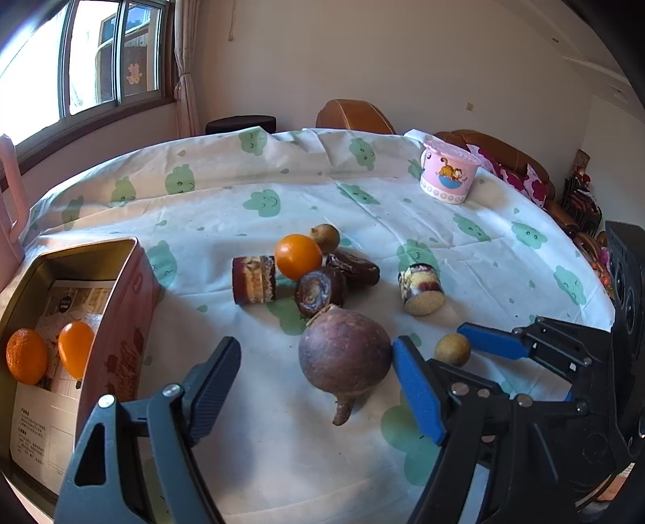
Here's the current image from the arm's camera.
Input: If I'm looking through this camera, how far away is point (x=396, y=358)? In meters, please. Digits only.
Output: 0.108
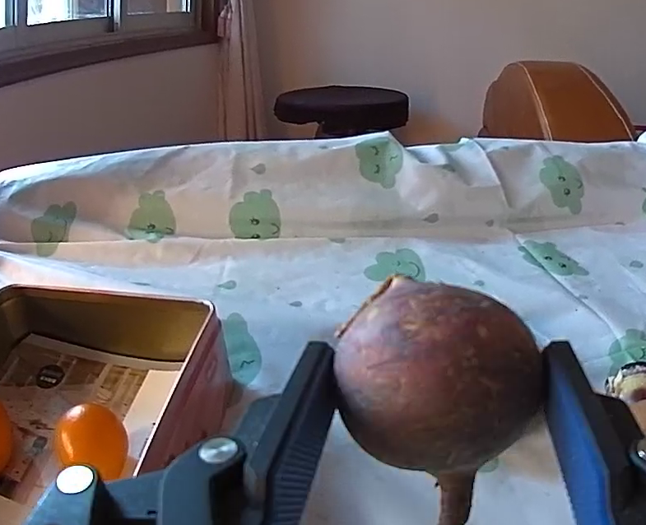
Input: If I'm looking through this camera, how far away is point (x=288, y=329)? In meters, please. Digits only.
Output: 0.303
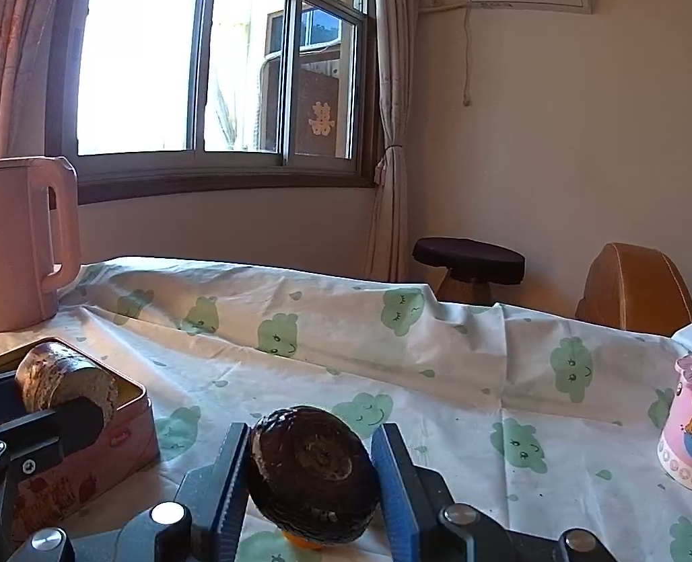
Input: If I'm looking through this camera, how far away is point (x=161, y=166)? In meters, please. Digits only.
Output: 1.364
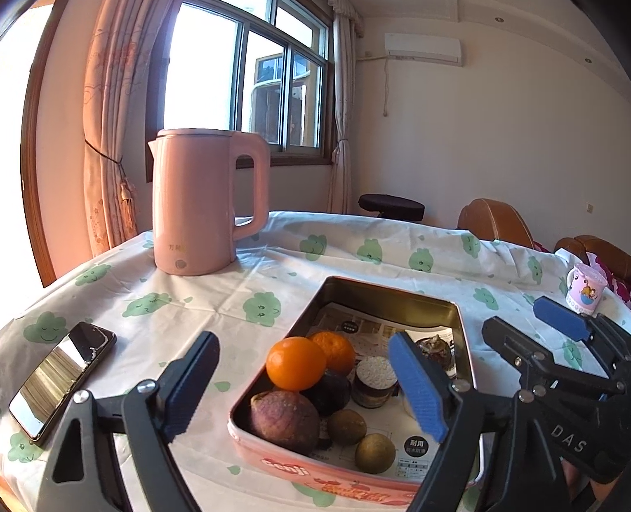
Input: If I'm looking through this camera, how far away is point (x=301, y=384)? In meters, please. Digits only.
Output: 0.138
